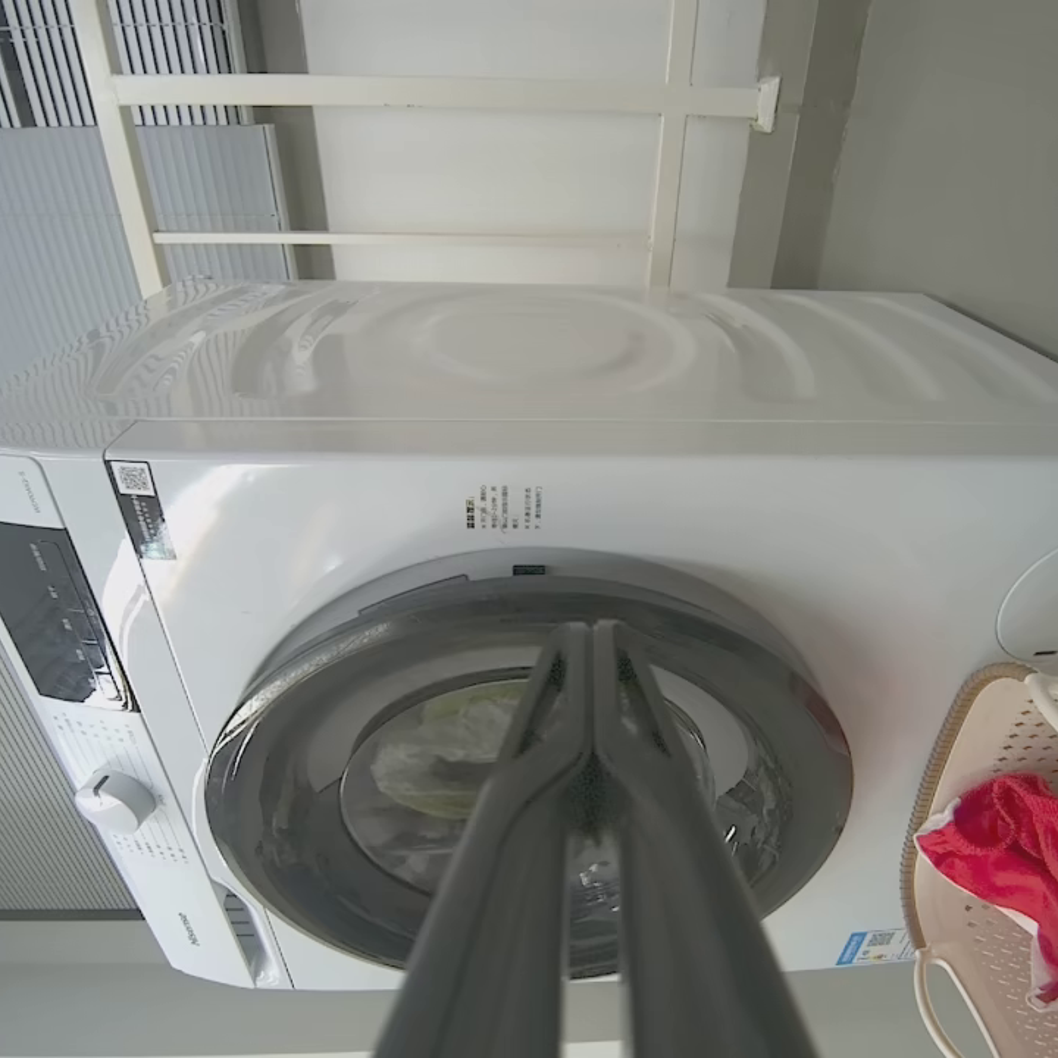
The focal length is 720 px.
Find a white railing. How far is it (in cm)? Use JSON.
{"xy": [664, 97], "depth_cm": 109.4}
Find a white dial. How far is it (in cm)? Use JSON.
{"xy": [116, 803], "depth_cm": 58.8}
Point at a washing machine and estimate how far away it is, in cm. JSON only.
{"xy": [293, 501], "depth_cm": 43.5}
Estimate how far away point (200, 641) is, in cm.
49.9
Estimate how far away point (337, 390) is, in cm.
50.0
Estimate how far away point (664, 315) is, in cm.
69.2
